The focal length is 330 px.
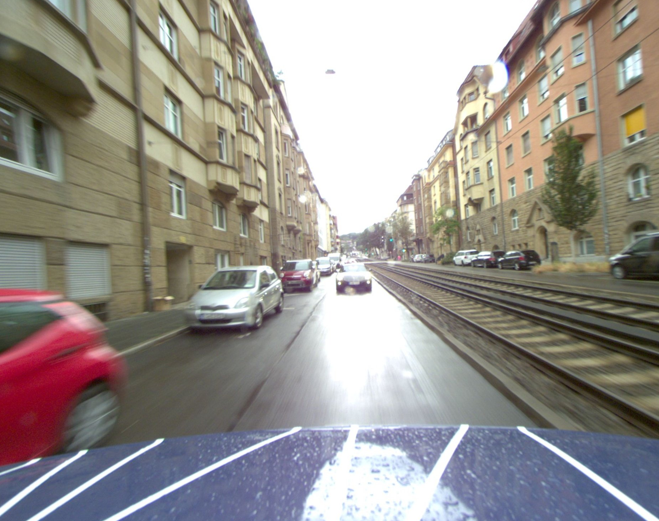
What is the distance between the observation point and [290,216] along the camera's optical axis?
35.3 meters

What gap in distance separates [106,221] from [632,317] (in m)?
13.7

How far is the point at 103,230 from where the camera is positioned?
369 inches

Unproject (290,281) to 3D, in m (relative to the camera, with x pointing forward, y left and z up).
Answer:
(16.31, 1.82, -1.02)

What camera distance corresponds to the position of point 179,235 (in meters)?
13.3

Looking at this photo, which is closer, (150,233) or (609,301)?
(609,301)

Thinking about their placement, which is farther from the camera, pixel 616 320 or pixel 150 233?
pixel 150 233

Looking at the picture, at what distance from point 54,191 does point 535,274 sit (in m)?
22.1

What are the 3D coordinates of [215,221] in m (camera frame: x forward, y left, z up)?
(17.41, 5.75, 2.01)

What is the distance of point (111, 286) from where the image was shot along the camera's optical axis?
961 cm

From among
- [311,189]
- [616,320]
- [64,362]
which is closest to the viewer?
[64,362]

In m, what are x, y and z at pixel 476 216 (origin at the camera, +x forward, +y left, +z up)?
(40.49, -19.19, 5.70)

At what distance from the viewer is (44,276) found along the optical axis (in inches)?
302

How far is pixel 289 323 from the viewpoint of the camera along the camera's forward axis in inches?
351

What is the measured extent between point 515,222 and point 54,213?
34699mm

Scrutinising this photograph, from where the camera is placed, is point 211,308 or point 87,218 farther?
point 87,218

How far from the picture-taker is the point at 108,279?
9.54 metres

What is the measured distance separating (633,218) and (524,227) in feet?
39.2

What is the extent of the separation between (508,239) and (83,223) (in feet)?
112

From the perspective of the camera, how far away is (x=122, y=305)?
32.5 feet

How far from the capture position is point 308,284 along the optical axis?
16325mm

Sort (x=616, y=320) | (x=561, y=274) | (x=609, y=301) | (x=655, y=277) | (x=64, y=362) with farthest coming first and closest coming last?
(x=561, y=274)
(x=655, y=277)
(x=609, y=301)
(x=616, y=320)
(x=64, y=362)

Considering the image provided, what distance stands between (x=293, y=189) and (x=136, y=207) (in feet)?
84.1
